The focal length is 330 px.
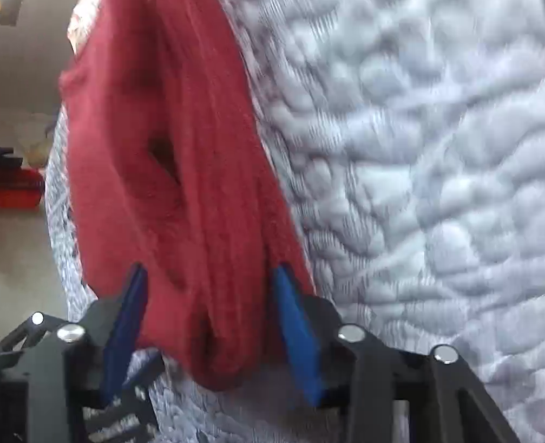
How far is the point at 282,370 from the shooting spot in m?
0.16

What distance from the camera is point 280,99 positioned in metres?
0.15

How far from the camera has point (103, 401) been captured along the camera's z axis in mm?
62

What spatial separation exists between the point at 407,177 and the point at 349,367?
0.220ft

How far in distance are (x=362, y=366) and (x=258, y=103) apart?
0.440ft

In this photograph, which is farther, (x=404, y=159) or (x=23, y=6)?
(x=23, y=6)

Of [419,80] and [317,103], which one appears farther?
[317,103]

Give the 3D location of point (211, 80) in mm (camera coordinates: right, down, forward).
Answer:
(-26, -62, 136)

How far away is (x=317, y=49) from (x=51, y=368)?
0.465ft

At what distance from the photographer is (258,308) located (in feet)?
0.43

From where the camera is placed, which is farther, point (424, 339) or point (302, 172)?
point (302, 172)

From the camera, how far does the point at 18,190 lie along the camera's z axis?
69.59 inches

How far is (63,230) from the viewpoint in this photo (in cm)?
55.0

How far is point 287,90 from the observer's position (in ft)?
0.47

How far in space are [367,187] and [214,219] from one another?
6.1 cm

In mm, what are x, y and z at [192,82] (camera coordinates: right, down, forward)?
(-34, -62, 137)

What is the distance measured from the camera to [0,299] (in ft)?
5.52

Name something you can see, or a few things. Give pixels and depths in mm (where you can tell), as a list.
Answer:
- red garment (165, 138)
- bedspread (452, 106): 94 mm
